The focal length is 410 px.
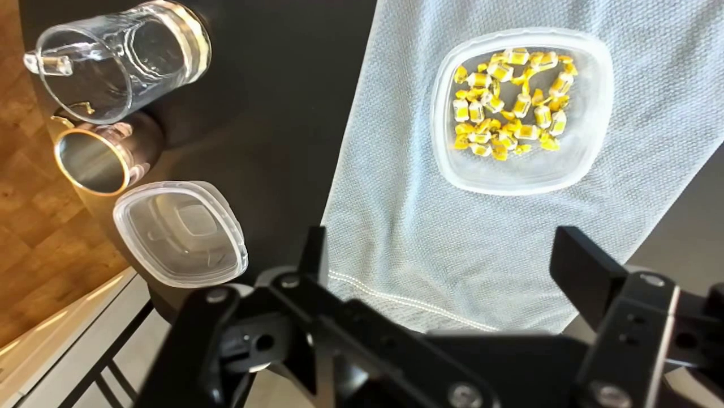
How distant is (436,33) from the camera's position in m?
0.438

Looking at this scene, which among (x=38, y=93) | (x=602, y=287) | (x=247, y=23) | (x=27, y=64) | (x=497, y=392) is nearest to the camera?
(x=497, y=392)

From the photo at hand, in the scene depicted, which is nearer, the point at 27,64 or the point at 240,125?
the point at 27,64

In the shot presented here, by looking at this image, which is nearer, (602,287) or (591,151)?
(602,287)

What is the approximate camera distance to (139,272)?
2.262ft

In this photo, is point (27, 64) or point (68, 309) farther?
point (68, 309)

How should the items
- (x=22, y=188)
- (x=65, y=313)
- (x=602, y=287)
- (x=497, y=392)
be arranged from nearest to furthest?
(x=497, y=392) → (x=602, y=287) → (x=22, y=188) → (x=65, y=313)

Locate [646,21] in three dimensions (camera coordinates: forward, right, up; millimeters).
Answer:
(407, 277, 180)

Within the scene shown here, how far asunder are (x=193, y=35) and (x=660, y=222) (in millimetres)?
602

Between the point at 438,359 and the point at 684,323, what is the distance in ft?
0.266

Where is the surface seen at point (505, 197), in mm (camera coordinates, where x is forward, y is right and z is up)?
(528, 180, 10)

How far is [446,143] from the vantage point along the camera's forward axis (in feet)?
1.542

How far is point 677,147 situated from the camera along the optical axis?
1.523 feet

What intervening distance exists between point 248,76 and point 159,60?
95 millimetres

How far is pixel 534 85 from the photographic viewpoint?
17.72 inches

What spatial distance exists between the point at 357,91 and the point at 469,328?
0.407 m

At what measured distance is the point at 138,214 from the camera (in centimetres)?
59.0

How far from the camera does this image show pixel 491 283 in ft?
1.994

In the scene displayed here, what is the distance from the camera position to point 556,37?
382 millimetres

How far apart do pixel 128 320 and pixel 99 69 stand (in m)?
1.041

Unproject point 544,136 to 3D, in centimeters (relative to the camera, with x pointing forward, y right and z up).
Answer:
(46.3, 20.2, 7.7)

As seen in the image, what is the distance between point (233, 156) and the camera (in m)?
0.562

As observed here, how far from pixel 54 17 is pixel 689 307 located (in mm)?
645
